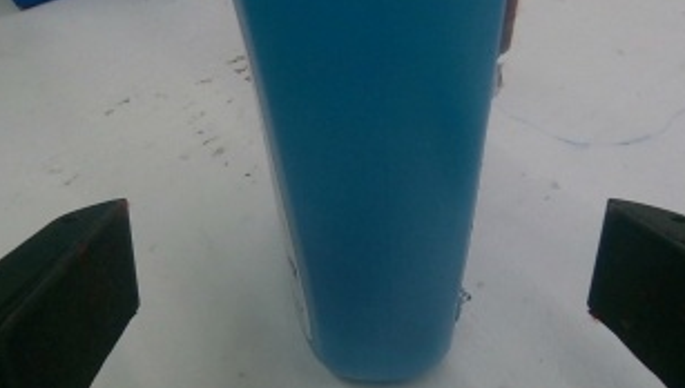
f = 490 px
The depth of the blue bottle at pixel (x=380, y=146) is 8.6 cm.
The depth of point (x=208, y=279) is 18.6 cm.
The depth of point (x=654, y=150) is 21.2 cm.
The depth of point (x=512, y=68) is 26.6 cm.
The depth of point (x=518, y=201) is 19.9 cm.
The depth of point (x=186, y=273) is 18.9 cm.
